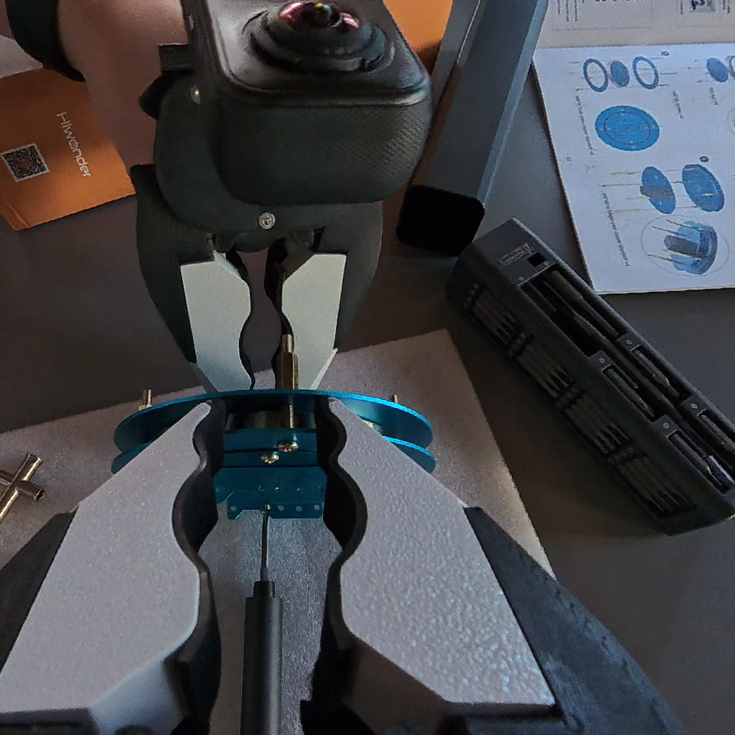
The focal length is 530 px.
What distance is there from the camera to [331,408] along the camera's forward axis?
0.127 metres

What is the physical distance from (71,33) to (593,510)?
31.1cm

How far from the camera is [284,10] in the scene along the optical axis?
11.2 cm

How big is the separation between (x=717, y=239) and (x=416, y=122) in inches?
12.31

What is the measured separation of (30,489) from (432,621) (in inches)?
9.18

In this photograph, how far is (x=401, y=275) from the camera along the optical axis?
33.0cm

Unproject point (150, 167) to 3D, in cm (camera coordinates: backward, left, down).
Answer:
(-17.8, 7.4, -6.4)

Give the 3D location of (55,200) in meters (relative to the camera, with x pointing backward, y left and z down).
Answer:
(-0.308, 0.189, -0.098)

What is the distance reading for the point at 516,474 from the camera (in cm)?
27.6

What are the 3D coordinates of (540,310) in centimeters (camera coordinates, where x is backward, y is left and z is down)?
(-27.9, -7.9, -2.3)

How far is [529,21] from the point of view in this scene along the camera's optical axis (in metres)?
0.379

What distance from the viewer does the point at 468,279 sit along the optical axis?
0.302m

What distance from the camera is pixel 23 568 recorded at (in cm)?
7.0

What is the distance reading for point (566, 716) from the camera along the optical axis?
0.061 m

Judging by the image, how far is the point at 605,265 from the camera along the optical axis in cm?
34.6
